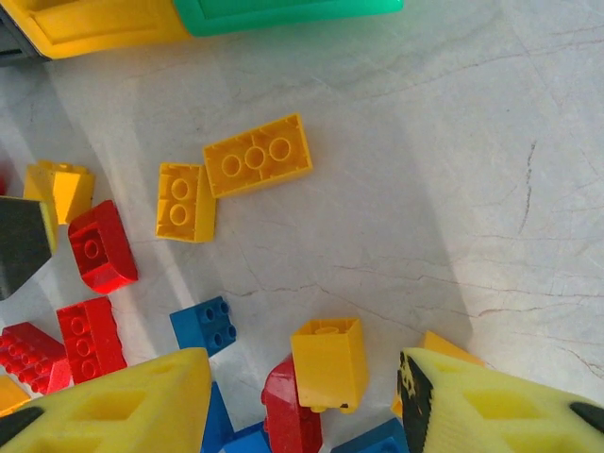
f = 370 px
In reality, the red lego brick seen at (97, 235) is 0.038 m wide.
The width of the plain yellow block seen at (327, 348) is 0.040 m.
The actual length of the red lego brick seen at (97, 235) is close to 0.060 m.
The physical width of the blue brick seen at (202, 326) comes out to 0.034 m.
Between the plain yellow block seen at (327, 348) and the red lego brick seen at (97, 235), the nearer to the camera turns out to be the plain yellow block.
